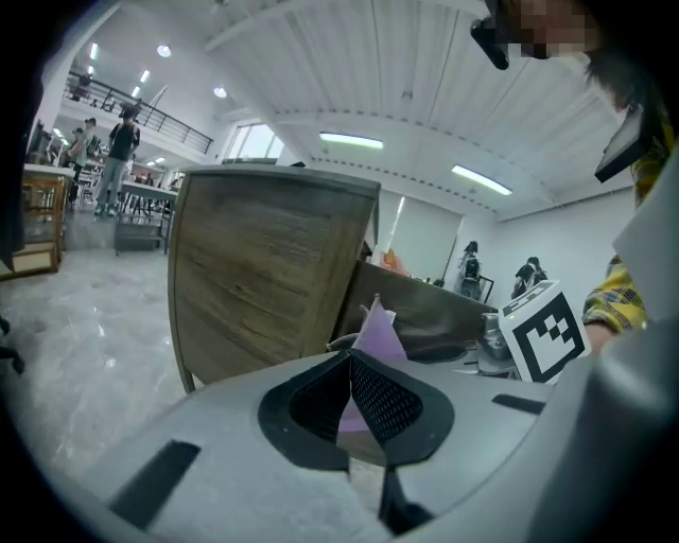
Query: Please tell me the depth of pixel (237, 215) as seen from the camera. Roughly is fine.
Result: 228 millimetres
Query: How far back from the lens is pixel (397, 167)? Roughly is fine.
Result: 3414 millimetres
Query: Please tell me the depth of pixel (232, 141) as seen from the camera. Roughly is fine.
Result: 4734 millimetres
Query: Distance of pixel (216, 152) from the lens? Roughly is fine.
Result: 4579 millimetres
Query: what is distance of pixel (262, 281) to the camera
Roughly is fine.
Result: 227 millimetres
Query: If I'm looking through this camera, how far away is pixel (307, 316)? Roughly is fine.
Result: 217 millimetres
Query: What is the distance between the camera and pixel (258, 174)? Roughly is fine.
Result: 208 millimetres
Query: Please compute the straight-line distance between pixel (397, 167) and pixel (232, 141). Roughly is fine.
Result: 6683 millimetres
